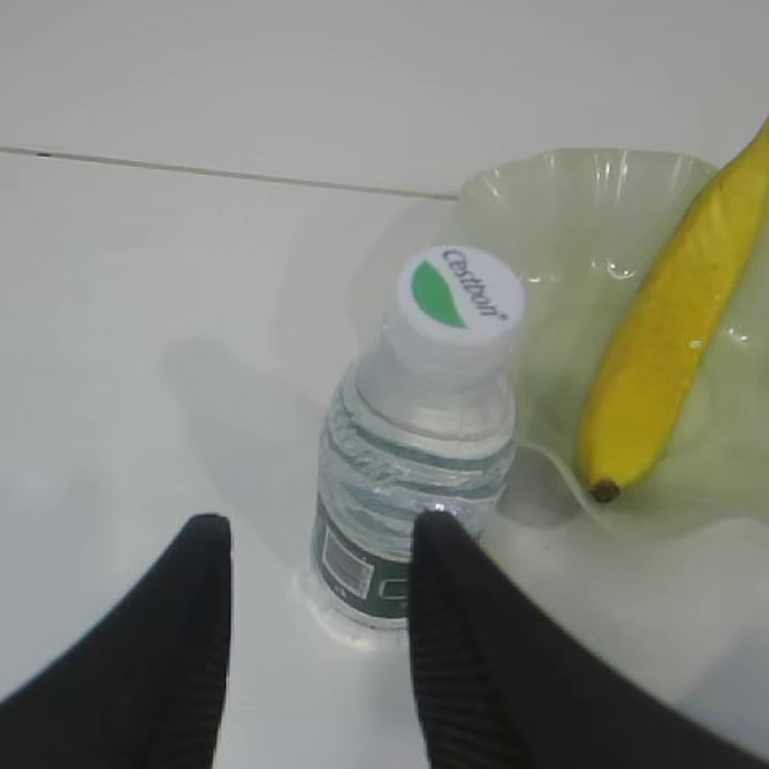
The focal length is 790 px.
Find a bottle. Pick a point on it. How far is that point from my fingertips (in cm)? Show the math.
Where the fingertips would meet: pixel (324, 595), depth: about 12.0 cm
Bottle: pixel (419, 432), depth: about 21.7 cm
Ahead = object depth - fingertip depth = 21.7 - 12.0 = 9.7 cm
Right of the fingertips: about 2.8 cm
Down from the fingertips: about -1.6 cm
Total distance = sqrt(ahead^2 + right^2 + down^2) = sqrt(9.7^2 + 2.8^2 + (-1.6)^2) = 10.2 cm
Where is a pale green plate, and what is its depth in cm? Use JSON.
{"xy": [580, 218], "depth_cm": 41.9}
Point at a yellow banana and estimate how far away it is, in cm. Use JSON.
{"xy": [658, 346], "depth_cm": 36.5}
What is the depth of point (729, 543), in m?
0.346
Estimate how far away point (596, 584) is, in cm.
33.2
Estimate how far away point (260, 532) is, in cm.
34.1
